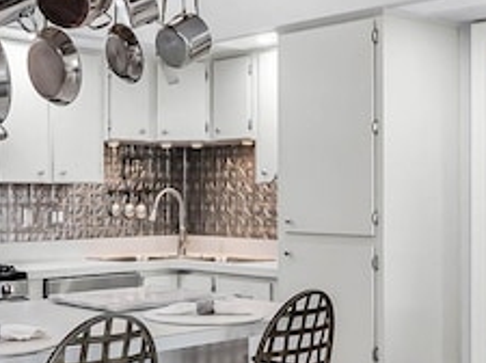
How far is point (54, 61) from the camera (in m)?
2.87
